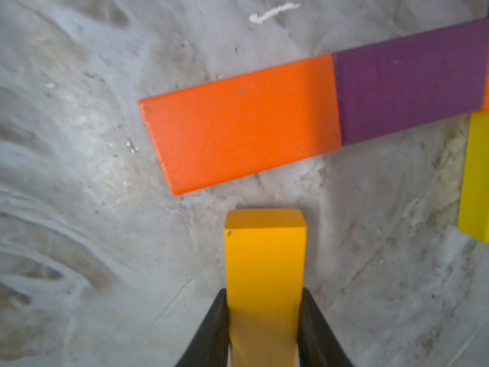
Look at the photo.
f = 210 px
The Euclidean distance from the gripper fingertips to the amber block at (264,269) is 2.8 cm.
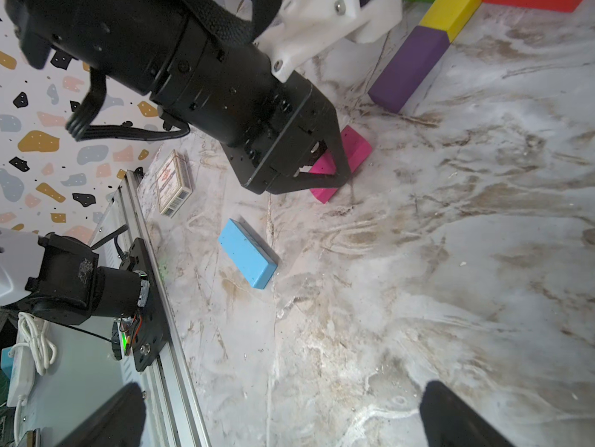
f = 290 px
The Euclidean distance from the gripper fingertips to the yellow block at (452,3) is 28.1 cm.
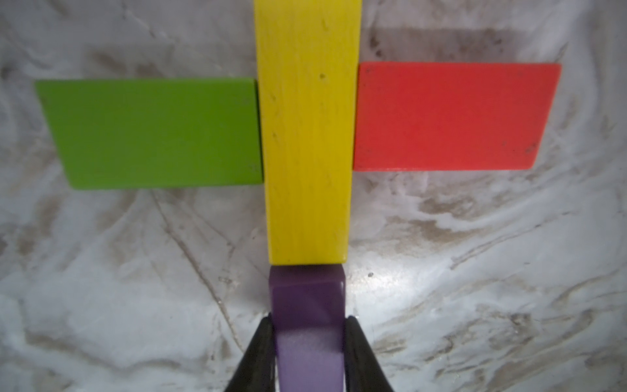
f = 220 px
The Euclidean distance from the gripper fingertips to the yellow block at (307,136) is 7.5 cm.
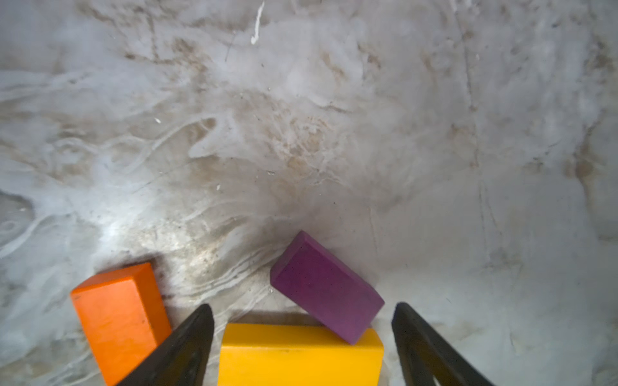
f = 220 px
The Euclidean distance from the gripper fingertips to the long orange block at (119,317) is 8.8 cm.
